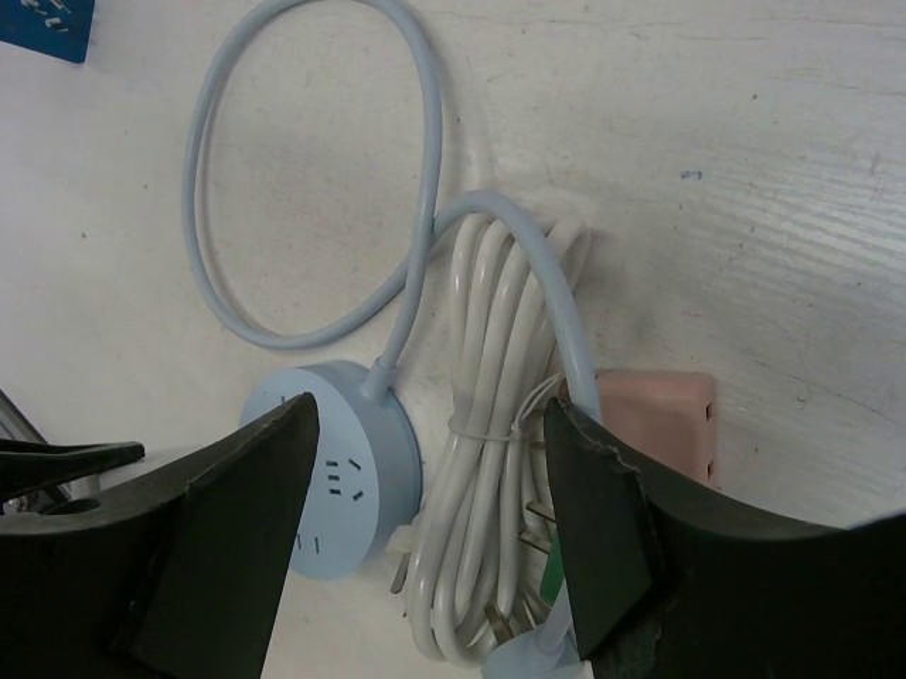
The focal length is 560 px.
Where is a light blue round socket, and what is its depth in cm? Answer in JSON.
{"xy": [365, 477], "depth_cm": 23.4}
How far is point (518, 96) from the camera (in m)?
0.21
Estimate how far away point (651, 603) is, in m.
0.07
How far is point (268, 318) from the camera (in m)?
0.31
